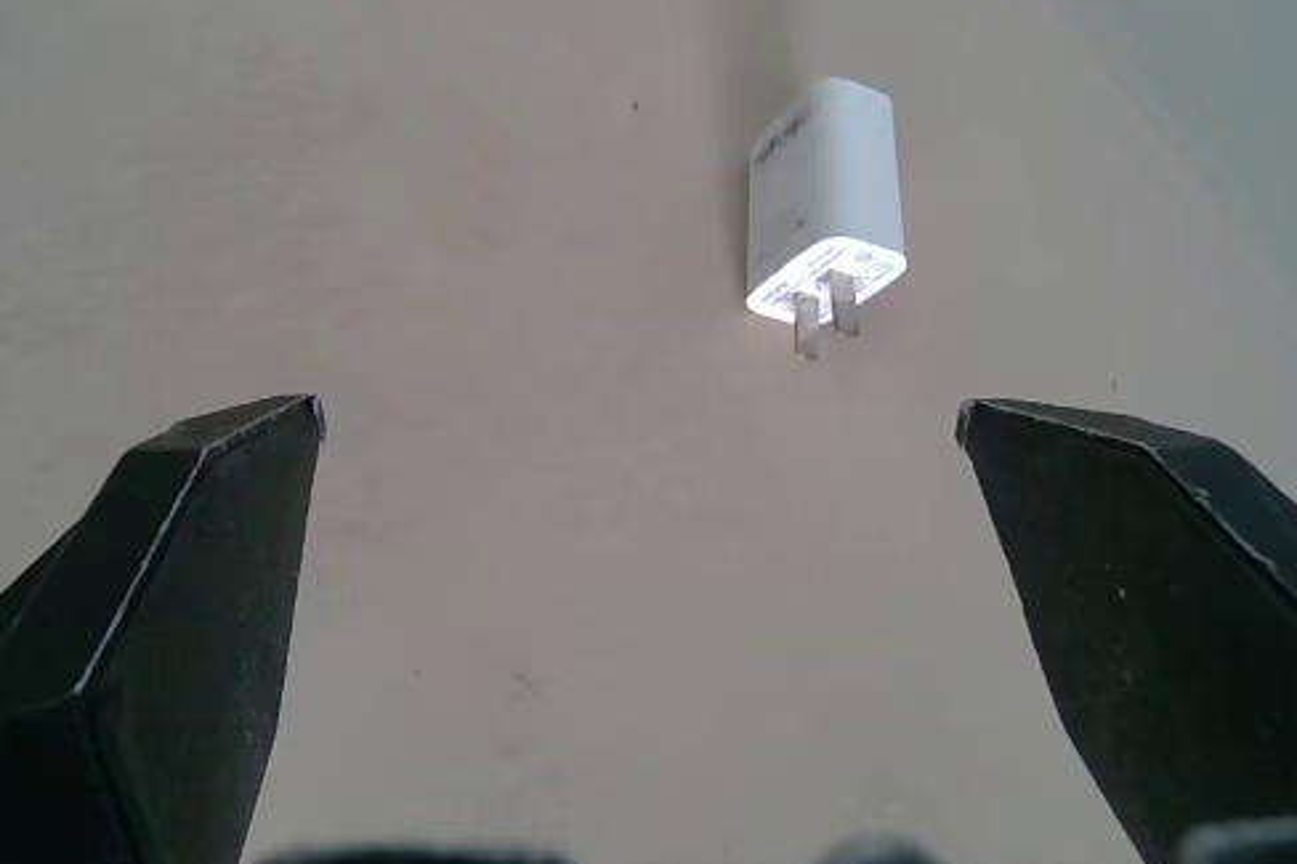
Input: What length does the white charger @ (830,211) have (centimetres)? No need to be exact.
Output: 6
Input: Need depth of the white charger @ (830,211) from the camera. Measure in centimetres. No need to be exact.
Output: 24
